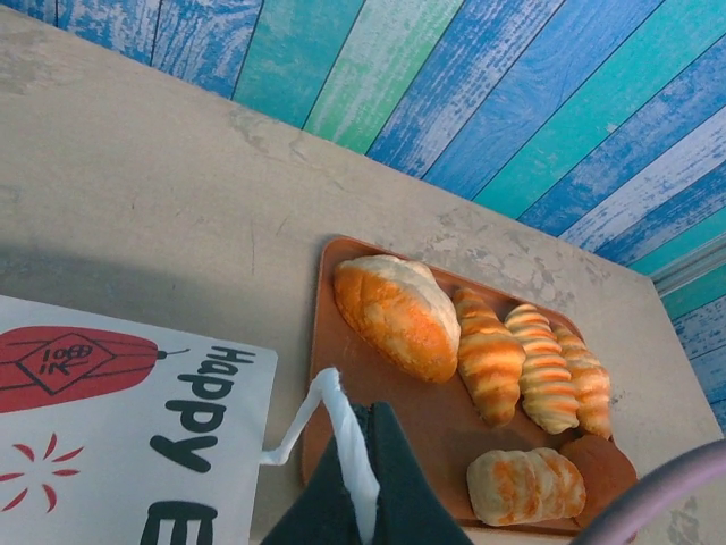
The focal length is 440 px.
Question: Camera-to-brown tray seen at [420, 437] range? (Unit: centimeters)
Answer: 40.1

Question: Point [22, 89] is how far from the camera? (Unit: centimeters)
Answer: 39.8

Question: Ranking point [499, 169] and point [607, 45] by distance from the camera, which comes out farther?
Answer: point [499, 169]

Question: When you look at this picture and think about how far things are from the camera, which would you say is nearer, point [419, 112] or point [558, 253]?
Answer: point [419, 112]

